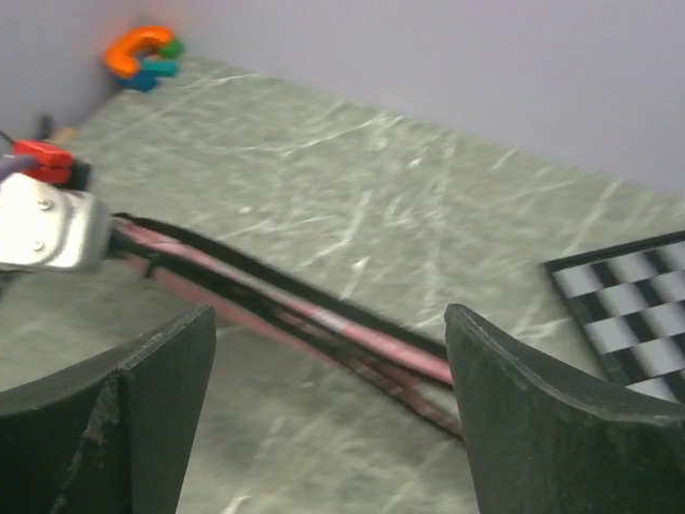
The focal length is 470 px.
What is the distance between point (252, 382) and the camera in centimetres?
49.9

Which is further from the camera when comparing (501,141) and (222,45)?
(222,45)

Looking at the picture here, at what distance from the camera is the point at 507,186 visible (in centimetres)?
64.8

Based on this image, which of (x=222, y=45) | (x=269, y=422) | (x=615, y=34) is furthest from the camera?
(x=222, y=45)

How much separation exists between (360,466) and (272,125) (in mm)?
508

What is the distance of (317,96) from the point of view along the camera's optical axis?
0.76 m

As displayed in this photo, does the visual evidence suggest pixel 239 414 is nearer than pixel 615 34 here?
Yes

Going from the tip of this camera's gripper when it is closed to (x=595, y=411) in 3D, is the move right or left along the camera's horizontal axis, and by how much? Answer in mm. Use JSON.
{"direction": "right", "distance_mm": 40}

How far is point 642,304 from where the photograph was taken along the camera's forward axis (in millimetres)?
520

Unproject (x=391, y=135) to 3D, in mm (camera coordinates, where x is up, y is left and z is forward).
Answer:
(186, -75, 709)

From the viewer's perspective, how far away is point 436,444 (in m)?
0.46

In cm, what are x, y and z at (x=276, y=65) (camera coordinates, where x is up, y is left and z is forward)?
(32.2, 11.1, 78.0)

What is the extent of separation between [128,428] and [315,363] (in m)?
0.43

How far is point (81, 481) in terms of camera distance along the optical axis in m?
0.07

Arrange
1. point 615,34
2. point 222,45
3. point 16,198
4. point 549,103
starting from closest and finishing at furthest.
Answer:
1. point 16,198
2. point 615,34
3. point 549,103
4. point 222,45

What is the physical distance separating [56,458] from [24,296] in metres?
0.60

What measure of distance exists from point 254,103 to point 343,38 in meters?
0.18

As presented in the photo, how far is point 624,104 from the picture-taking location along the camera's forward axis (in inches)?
22.49

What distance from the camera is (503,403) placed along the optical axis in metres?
0.09

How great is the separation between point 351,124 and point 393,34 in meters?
0.14

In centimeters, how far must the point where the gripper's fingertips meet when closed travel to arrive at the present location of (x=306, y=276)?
42.3

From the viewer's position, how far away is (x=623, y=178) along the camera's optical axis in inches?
25.53

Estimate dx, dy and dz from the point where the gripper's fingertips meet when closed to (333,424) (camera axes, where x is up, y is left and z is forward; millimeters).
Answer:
(-153, 5, 324)

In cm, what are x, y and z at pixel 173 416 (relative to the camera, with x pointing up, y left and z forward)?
(-3.8, 4.0, 11.0)

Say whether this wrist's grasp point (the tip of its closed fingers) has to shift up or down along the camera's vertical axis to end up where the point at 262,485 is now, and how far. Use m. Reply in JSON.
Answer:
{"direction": "down", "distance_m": 0.200}

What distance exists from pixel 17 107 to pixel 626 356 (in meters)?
0.86
